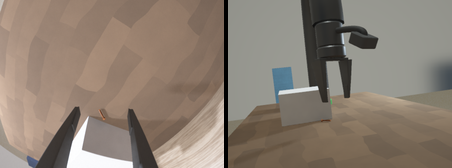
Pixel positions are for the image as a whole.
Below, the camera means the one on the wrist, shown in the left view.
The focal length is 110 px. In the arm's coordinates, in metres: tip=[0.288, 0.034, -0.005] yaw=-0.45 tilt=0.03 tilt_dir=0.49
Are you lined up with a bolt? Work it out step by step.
Bolt: at (102, 115)
Going straight down, the gripper lands at: (105, 89)
Error right in the picture ~ -0.008 m
Error up in the picture ~ -0.060 m
Picture right, in the arm's axes = (cos(yaw), sin(yaw)) = (cos(-0.45), sin(-0.45)) = (0.900, -0.435)
Picture up, in the arm's axes = (-sin(yaw), cos(yaw)) = (0.435, 0.900)
Move = error right * picture right + error up * picture up = -0.008 * (0.900, -0.435) + (-0.060) * (0.435, 0.900) = (-0.033, -0.051) m
Goal = tip + move = (0.288, 0.034) + (-0.033, -0.051) = (0.255, -0.017) m
Distance to move = sqrt((-0.033)**2 + (-0.051)**2) = 0.061 m
Lined up (within 0.02 m)? 0.061 >= 0.02, so no
